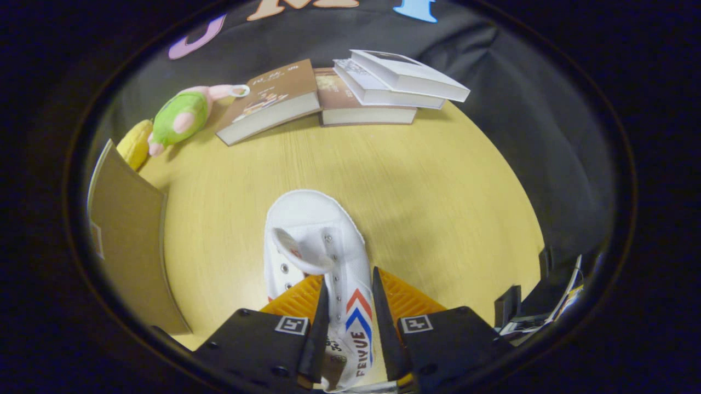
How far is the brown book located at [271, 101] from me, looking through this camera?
That's 196mm.
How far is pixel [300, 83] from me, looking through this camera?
That's 210mm.
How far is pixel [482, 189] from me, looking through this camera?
That's 246mm.
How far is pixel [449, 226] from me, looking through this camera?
That's 211mm.
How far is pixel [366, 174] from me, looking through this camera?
That's 228mm.
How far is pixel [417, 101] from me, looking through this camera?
That's 234mm.
